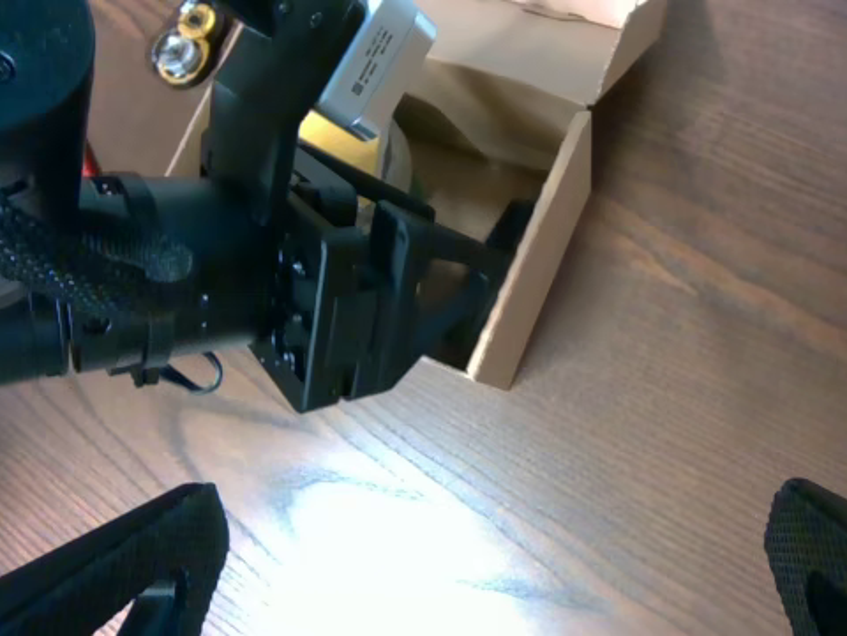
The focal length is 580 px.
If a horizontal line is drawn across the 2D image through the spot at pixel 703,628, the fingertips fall above it.
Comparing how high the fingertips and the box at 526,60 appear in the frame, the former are lower.
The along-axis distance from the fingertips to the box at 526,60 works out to 0.235 meters.
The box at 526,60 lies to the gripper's right.
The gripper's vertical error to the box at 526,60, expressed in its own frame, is 0.068 meters up.
